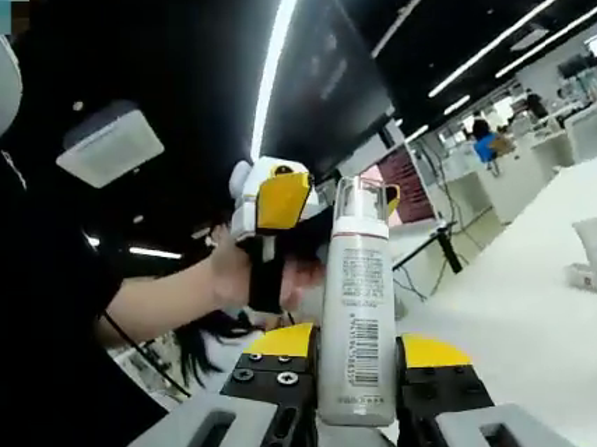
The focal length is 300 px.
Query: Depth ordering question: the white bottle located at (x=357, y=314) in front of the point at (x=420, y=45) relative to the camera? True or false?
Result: true
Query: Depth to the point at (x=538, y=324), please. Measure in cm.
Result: 30.4
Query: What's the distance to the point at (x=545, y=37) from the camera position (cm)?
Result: 330.4
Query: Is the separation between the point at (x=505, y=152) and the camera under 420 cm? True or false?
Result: true
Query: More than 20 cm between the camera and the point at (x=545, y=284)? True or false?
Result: true
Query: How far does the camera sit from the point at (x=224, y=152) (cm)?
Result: 422.8
